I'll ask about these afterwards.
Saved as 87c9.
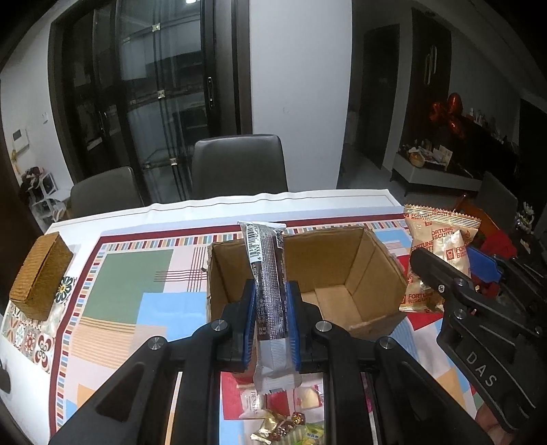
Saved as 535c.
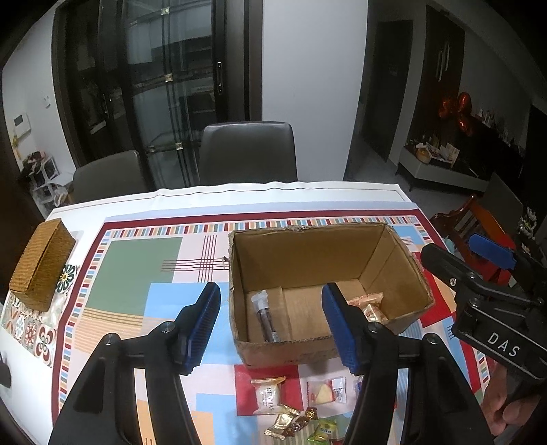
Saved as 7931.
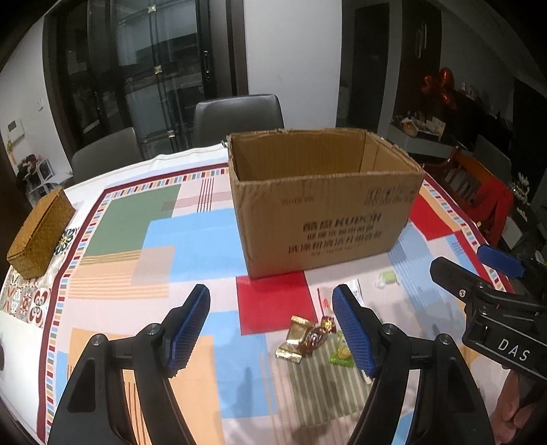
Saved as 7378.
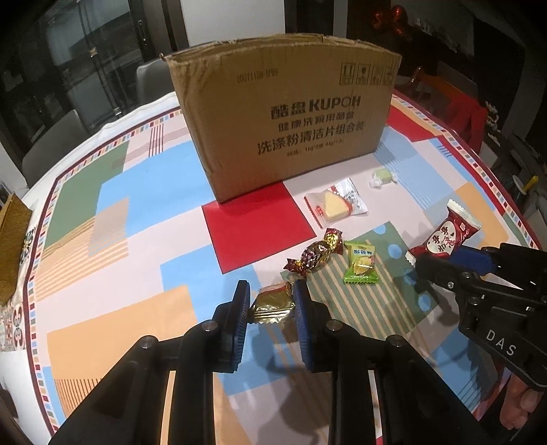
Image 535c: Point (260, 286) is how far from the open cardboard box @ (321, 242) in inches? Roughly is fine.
5 inches.
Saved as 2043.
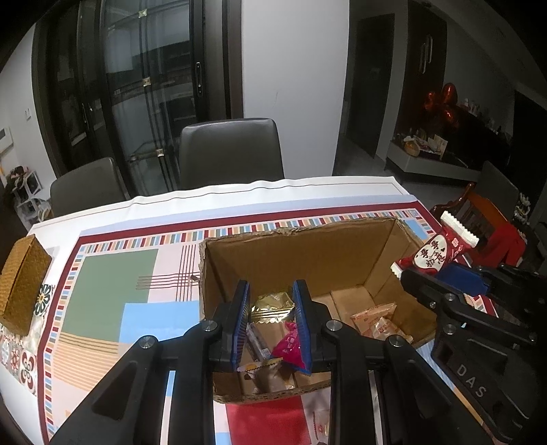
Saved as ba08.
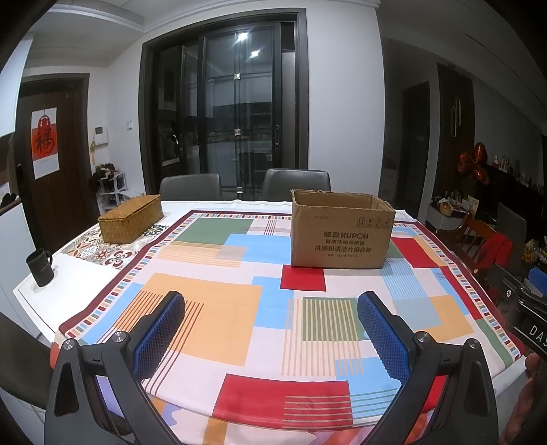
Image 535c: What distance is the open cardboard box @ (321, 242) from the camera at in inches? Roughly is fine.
11 inches.
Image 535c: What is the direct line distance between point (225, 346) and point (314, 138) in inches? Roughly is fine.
49 inches.
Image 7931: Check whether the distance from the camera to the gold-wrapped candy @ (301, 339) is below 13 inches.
Yes.
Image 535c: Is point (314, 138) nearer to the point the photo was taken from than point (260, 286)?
No.
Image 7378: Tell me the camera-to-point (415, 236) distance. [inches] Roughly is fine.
8 inches.
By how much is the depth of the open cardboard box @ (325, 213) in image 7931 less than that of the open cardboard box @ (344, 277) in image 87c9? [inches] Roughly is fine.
6 inches.
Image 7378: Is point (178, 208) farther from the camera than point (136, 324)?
Yes.
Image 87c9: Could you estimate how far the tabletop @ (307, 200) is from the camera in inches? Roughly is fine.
24 inches.
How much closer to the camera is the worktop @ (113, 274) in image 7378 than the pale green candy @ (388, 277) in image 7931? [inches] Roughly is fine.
3 inches.
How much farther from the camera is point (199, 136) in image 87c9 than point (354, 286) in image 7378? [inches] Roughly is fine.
42 inches.
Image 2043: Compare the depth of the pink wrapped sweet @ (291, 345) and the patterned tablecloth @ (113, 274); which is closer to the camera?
The pink wrapped sweet.
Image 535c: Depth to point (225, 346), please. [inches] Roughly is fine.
11 inches.
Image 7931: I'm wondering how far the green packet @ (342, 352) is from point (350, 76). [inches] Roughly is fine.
148 inches.
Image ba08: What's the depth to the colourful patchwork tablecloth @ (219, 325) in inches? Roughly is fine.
13 inches.
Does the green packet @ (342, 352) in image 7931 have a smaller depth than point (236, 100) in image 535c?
Yes.
